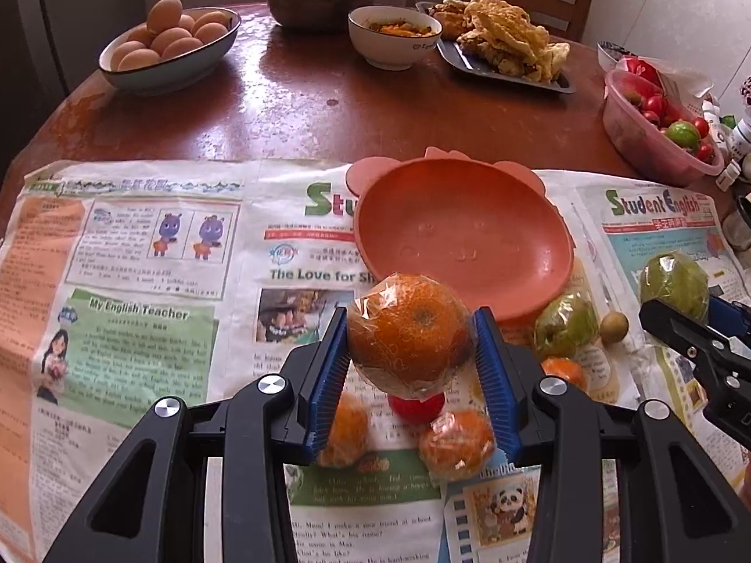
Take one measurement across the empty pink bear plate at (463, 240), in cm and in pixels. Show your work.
True span: about 17.1 cm
Edges: (346, 176), (570, 279)
Span in pixels = sqrt((570 - 346)^2 + (279 - 176)^2) = 247 px
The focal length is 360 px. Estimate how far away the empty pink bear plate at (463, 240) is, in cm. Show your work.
Distance from the camera = focal length * true span / span in pixels = 360 * 17.1 / 247 = 24.9 cm
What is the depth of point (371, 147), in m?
0.31
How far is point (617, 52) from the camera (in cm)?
57.8
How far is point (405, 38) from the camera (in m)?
0.35
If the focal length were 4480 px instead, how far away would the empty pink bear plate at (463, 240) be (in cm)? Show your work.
Distance from the camera = focal length * true span / span in pixels = 4480 * 17.1 / 247 = 310.2 cm
